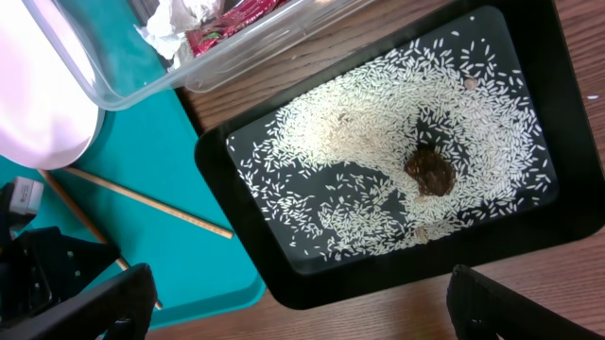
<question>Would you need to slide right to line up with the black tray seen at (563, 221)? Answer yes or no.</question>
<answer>yes</answer>
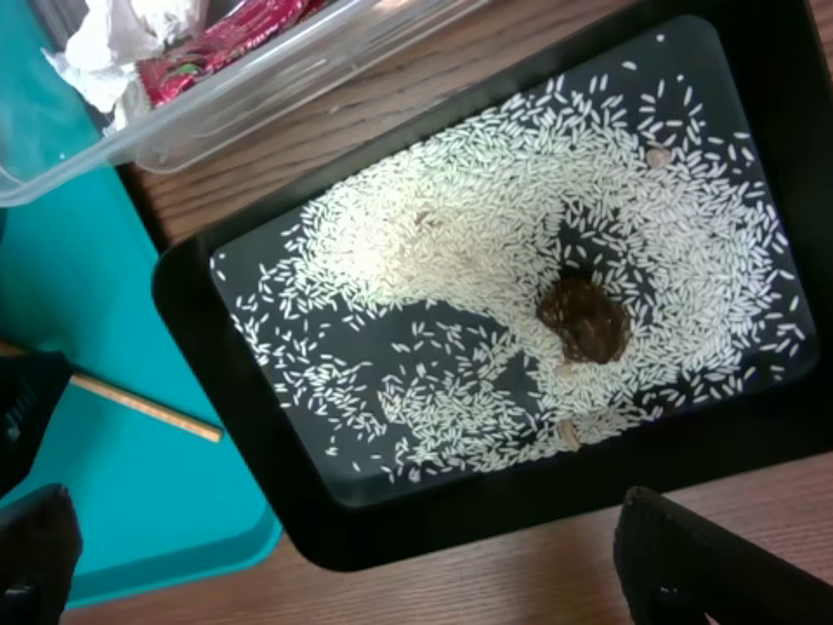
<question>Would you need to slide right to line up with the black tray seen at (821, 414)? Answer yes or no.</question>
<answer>yes</answer>
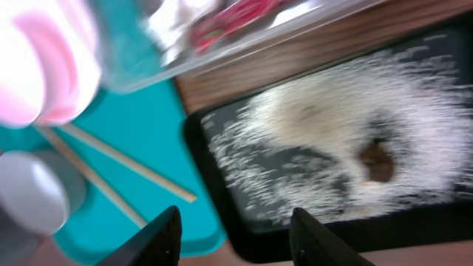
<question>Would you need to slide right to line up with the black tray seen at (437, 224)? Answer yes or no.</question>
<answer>yes</answer>
